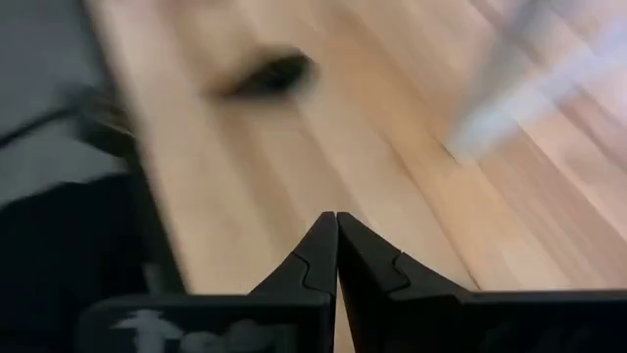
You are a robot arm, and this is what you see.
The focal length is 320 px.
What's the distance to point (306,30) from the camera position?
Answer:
Around 29.2 centimeters
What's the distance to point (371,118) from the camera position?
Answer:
Around 25.1 centimeters
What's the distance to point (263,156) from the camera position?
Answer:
Around 25.6 centimeters
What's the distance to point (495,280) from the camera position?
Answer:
Around 19.9 centimeters
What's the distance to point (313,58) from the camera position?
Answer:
Around 28.0 centimeters
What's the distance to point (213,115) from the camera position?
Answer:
Around 27.9 centimeters
